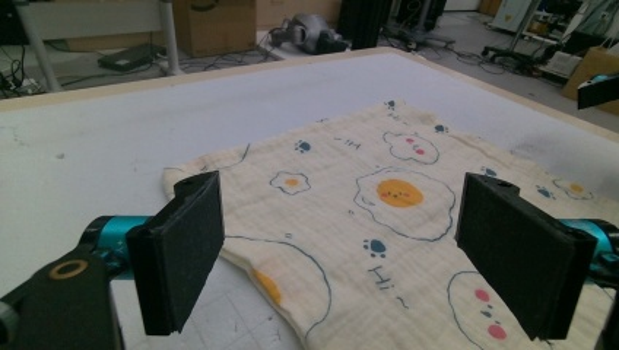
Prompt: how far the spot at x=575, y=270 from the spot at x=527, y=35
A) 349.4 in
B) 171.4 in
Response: B

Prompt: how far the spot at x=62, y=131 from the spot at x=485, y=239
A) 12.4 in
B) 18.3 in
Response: A

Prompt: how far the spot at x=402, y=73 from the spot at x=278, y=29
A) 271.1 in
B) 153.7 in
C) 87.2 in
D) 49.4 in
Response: C

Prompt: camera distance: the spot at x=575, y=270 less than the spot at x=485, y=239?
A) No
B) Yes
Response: B

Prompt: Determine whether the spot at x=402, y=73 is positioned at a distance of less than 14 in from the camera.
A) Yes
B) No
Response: B

